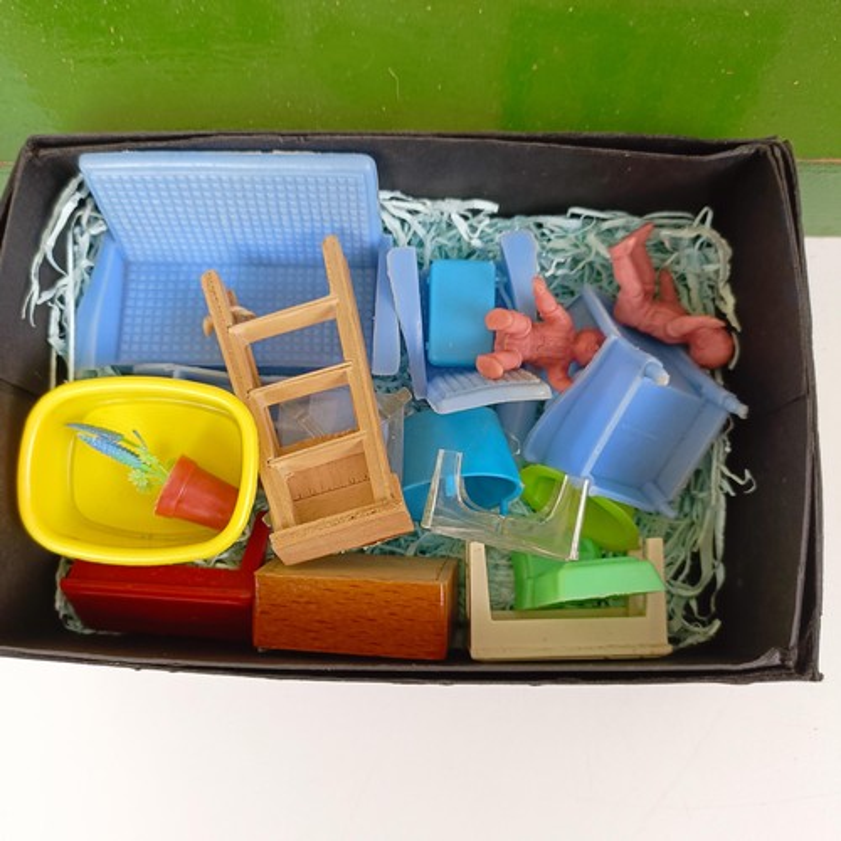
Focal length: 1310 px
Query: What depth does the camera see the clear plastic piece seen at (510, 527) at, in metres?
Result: 0.341 metres
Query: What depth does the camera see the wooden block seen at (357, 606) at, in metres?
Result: 0.325 metres
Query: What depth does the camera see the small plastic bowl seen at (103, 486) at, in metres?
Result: 0.349 metres
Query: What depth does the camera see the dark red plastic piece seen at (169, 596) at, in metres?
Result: 0.334 metres
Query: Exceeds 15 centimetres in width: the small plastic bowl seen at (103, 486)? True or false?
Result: false
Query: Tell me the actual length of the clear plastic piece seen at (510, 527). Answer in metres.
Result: 0.040 metres
